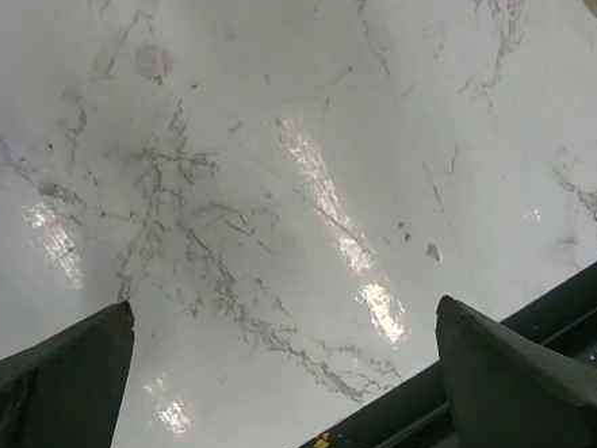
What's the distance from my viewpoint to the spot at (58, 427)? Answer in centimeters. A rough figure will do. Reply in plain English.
Along the camera's viewing axis, the spot at (58, 427) is 10cm out.
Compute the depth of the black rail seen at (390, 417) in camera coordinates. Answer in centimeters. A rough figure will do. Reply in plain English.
Seen from the camera, the black rail seen at (390, 417) lies at a depth of 25cm.
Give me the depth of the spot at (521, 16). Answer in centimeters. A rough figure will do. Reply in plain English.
From the viewpoint of this photo, the spot at (521, 16) is 23cm away.
